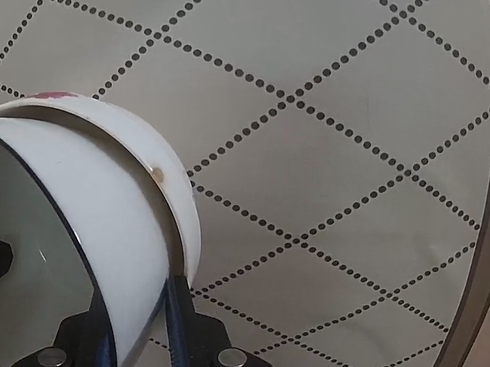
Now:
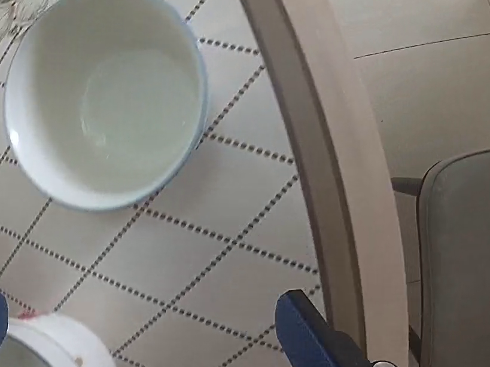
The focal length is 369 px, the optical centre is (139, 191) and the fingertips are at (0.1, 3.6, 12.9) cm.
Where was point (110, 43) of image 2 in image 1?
out of view
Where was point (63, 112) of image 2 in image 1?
out of view
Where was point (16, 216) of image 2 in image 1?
out of view
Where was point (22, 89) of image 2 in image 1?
out of view
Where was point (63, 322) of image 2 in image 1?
[115, 113]
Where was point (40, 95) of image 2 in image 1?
out of view
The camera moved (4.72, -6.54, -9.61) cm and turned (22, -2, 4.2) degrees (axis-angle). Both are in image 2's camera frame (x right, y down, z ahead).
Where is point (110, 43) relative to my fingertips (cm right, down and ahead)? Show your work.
In image 1: out of view, so can't triangulate
Estimated depth: about 21.9 cm
Right of the camera: about -1.8 cm
Down from the camera: about -9.4 cm
From the fingertips = (right, down, depth) - fingertips = (-1.8, -9.4, 21.9) - (0.1, 3.6, 12.9) = (-1.9, -13.0, 9.0) cm
Would the fingertips close on that exact spot? no
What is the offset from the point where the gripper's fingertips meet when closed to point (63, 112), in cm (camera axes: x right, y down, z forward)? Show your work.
In image 1: out of view, so can't triangulate
Estimated depth: about 23.4 cm
Right of the camera: about -5.0 cm
Down from the camera: about -5.2 cm
From the fingertips = (right, down, depth) - fingertips = (-5.0, -5.2, 23.4) - (0.1, 3.6, 12.9) = (-5.1, -8.8, 10.5) cm
Would the fingertips close on that exact spot? no
